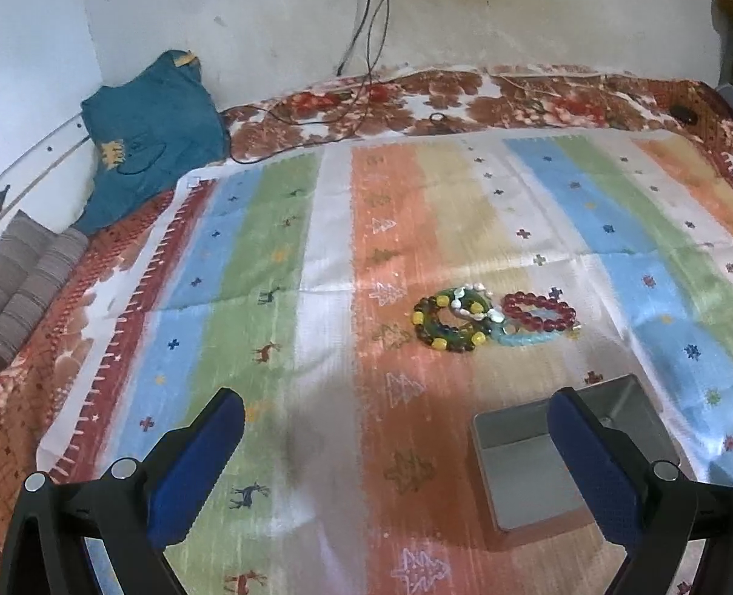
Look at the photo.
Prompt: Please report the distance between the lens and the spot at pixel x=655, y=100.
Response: 28.6 inches

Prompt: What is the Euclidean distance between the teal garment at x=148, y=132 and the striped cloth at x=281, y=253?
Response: 25.1 inches

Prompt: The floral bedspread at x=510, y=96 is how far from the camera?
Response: 31.3 inches

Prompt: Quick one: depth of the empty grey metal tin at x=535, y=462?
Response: 10.3 inches

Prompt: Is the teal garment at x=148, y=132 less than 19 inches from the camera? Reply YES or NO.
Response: NO

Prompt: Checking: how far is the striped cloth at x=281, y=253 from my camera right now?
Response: 20.0 inches

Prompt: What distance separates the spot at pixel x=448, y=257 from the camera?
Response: 17.9 inches

